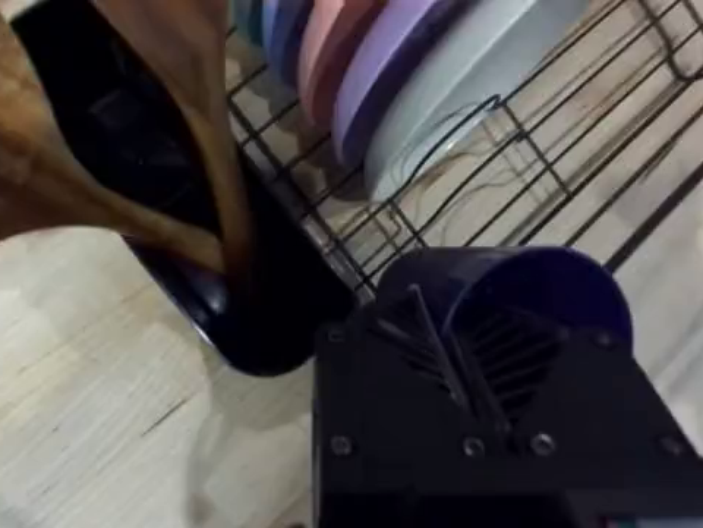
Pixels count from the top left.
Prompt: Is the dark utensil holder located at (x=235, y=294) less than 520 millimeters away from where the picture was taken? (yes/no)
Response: Yes

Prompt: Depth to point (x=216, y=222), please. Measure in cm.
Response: 21.4

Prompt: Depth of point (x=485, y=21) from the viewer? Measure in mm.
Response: 203

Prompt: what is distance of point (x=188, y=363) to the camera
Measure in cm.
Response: 30.5

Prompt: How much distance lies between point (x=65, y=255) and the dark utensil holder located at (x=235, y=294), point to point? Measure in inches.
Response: 4.7

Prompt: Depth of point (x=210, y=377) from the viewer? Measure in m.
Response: 0.308

